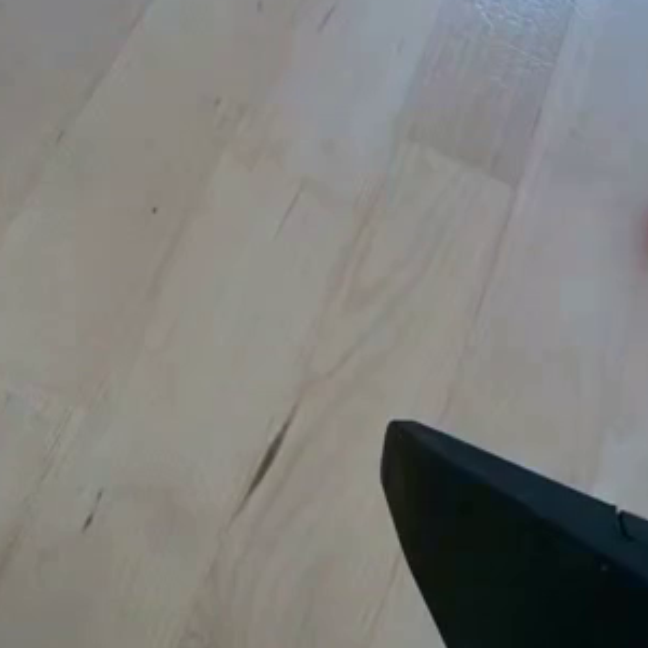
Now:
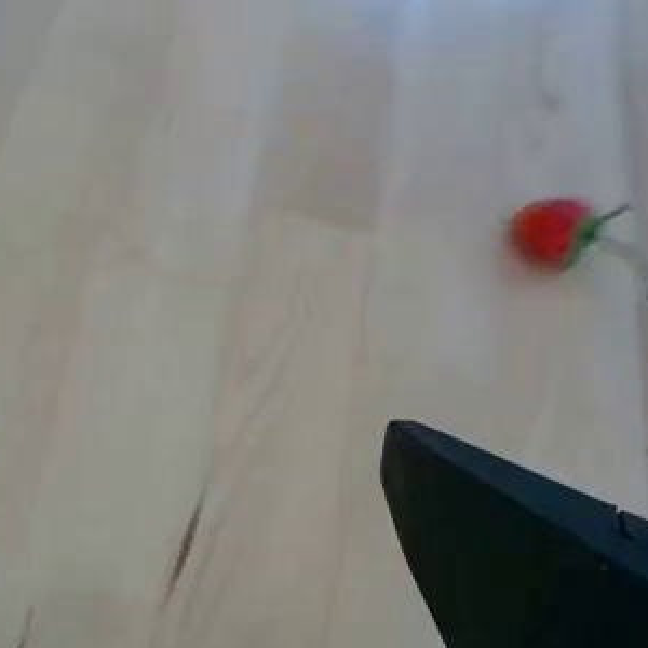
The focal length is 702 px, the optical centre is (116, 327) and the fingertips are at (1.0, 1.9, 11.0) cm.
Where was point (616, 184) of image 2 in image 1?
out of view
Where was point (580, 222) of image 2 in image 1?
out of view
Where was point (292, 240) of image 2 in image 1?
[431, 176]
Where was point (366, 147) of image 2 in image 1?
[526, 97]
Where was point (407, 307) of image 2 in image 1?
[538, 272]
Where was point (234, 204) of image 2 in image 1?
[377, 125]
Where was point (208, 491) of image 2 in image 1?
[297, 413]
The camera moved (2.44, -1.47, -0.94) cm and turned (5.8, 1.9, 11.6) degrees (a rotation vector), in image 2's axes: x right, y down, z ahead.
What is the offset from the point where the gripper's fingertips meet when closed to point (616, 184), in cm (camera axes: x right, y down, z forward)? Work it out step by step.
In image 1: out of view, so can't triangulate
Estimated depth ≈ 26.7 cm
Right of the camera ≈ 19.3 cm
Down from the camera ≈ -5.5 cm
From the fingertips = (right, down, depth) - fingertips = (19.3, -5.5, 26.7) - (1.0, 1.9, 11.0) = (18.3, -7.4, 15.7) cm
If I closed now, would that point be between the fingertips? no
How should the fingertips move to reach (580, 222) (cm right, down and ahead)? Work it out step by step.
In image 1: out of view, so can't triangulate
Estimated depth ≈ 24.0 cm
Right of the camera ≈ 16.1 cm
Down from the camera ≈ -3.6 cm
From the fingertips = (right, down, depth) - fingertips = (16.1, -3.6, 24.0) - (1.0, 1.9, 11.0) = (15.1, -5.5, 13.0) cm
If I closed now, would that point be between the fingertips? no
